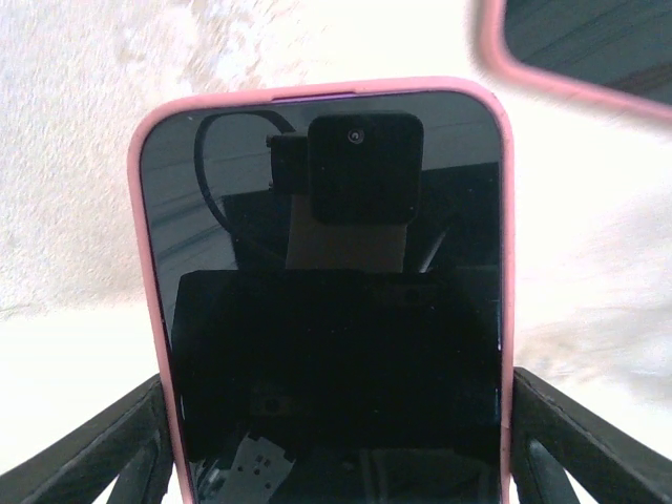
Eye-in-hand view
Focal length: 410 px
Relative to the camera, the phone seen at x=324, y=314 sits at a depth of 9 cm.
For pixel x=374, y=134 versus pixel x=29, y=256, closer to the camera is pixel x=374, y=134.
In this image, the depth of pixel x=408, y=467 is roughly 9 cm.
